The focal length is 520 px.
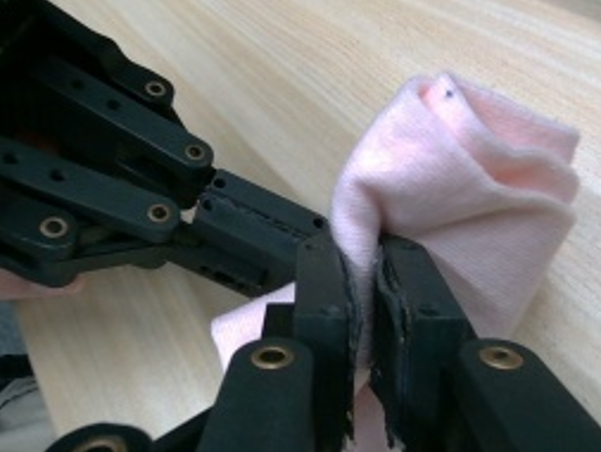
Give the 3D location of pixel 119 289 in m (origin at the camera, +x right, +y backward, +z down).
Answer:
(-0.062, -0.178, 0.022)

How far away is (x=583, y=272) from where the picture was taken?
13.0 centimetres

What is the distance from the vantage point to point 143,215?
0.119 meters

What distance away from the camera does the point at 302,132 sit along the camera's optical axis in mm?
188

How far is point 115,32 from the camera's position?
263mm

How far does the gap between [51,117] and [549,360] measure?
13.9 centimetres

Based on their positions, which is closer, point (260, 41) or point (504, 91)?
point (504, 91)

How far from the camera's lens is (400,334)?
73 mm

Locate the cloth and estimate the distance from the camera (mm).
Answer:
[469,179], 86 mm

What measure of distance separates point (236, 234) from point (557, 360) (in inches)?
3.27

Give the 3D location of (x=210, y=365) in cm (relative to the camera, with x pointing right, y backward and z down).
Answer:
(-2.7, -15.2, 4.1)

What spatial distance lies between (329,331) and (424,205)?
0.031 meters

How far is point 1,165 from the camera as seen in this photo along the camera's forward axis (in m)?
0.113

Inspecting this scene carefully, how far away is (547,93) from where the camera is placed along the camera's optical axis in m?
0.159

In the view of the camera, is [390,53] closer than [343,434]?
No

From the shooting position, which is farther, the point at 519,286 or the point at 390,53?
the point at 390,53

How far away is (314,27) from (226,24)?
0.045 m

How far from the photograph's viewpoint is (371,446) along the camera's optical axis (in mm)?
97
